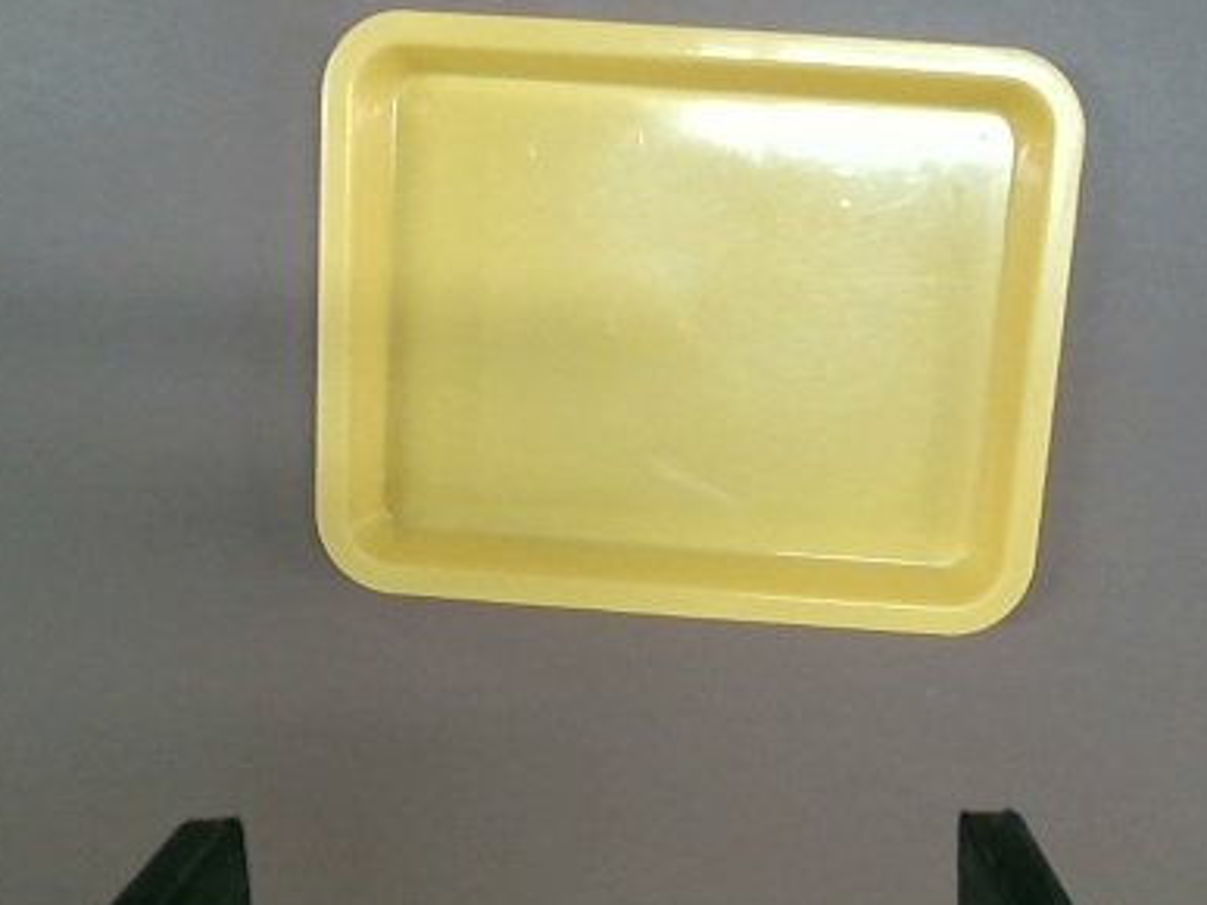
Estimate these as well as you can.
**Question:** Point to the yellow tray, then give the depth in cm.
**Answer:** 697,316, 56.6 cm

